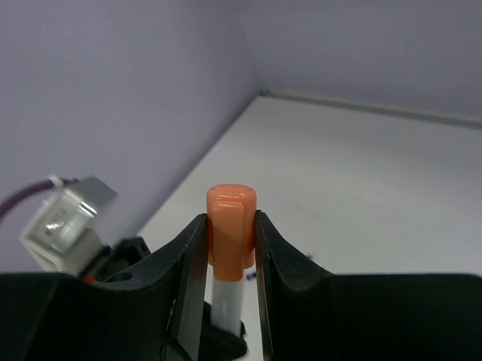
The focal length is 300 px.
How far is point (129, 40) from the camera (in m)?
0.547
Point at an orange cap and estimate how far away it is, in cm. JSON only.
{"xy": [231, 202], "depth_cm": 13.1}
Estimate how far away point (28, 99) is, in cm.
45.4
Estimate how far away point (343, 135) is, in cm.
63.3
